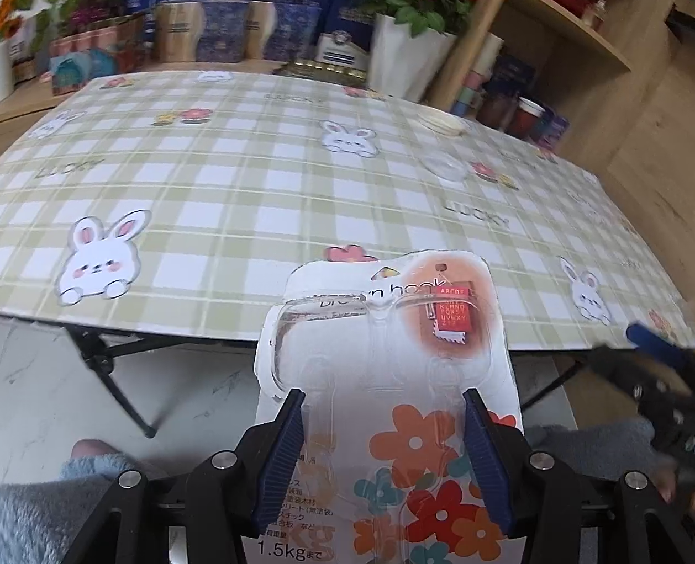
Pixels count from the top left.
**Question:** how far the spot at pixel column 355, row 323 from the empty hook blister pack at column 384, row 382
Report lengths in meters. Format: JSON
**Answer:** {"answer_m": 0.030}

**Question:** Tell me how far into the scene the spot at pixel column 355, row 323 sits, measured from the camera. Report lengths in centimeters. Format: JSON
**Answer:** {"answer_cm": 14.8}

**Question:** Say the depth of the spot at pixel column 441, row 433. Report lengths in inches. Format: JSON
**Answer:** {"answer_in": 4.5}

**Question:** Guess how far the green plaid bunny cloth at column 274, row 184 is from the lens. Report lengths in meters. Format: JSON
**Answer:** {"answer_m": 0.305}

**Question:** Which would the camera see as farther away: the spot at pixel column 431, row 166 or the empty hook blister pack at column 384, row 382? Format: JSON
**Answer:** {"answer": "spot at pixel column 431, row 166"}

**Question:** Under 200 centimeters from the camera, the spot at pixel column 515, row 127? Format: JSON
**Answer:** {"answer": true}

